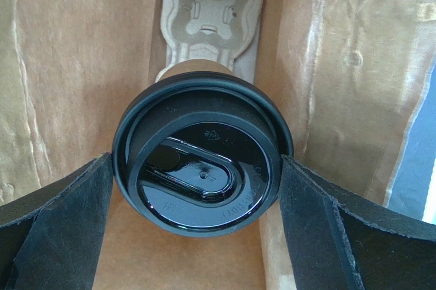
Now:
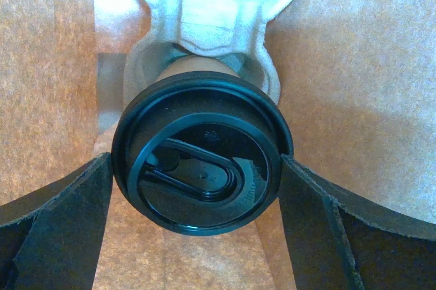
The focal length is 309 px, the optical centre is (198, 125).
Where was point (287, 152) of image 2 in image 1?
on the gripper
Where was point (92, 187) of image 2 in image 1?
on the gripper
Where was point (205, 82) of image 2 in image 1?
moved
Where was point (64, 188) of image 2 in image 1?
on the gripper
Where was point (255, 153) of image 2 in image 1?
moved
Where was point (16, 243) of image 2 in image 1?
on the gripper
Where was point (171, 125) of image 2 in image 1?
moved
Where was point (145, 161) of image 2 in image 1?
moved
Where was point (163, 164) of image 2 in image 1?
moved
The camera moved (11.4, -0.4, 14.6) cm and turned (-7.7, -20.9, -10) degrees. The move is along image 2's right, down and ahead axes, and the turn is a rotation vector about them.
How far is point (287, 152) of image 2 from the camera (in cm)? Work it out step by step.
In image 1: it moves with the camera, so can't triangulate
Estimated depth ≈ 14.7 cm
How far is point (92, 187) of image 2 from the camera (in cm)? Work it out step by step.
In image 1: it moves with the camera, so can't triangulate
Estimated depth ≈ 11.8 cm
